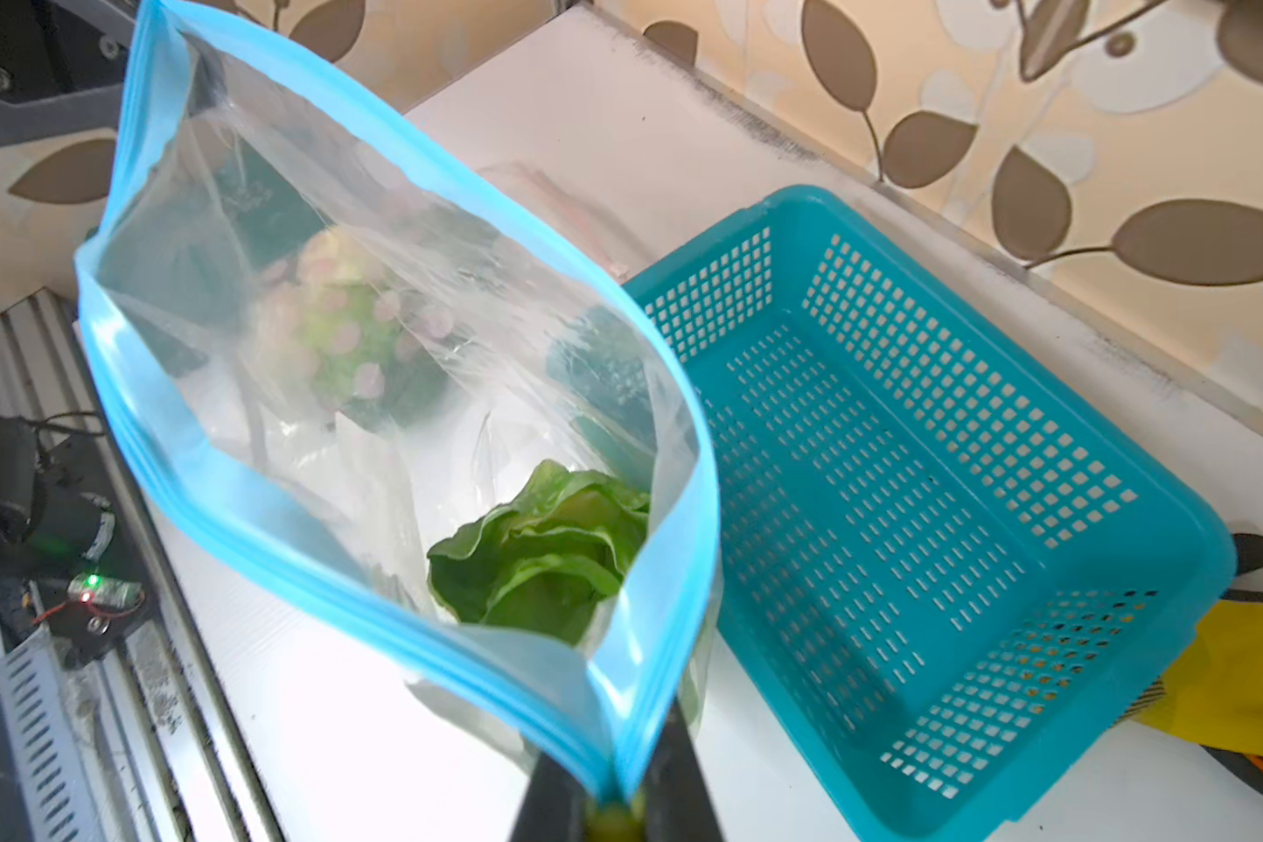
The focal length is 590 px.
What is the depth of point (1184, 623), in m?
0.300
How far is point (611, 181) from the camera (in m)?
0.646
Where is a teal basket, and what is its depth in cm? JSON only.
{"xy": [977, 571], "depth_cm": 42.0}
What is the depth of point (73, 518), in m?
0.469
